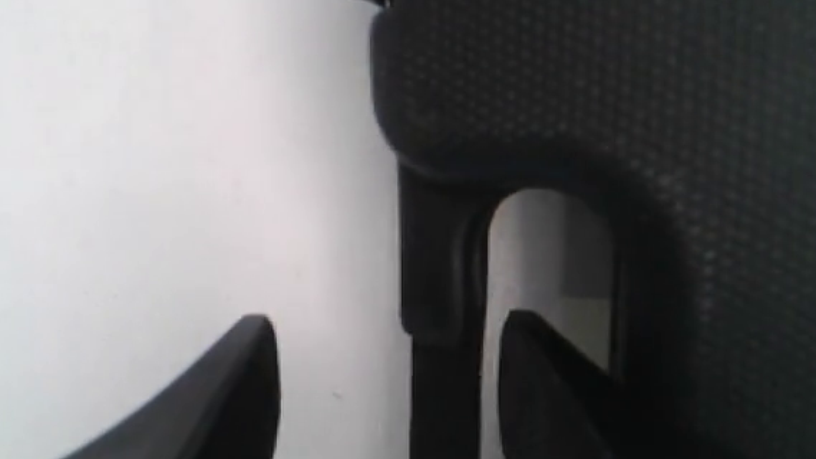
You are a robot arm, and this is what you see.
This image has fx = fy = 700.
In tool coordinates, the vertical delta from the gripper's pointing axis to the handle bar at [442, 281] is 2.3 cm up.
To bring the jaws onto the textured case at [607, 39] vertically in the wrist view, the gripper should travel 6.4 cm up.
The lateral move that lines the hand up with the handle bar at [442, 281] is 0.9 cm right.
The distance from the camera to the textured case at [607, 39] is 8.0 cm.
In this image, the textured case at [607, 39] sits on the gripper's right.
Seen from the camera, the handle bar at [442, 281] lies at a depth of 11.3 cm.
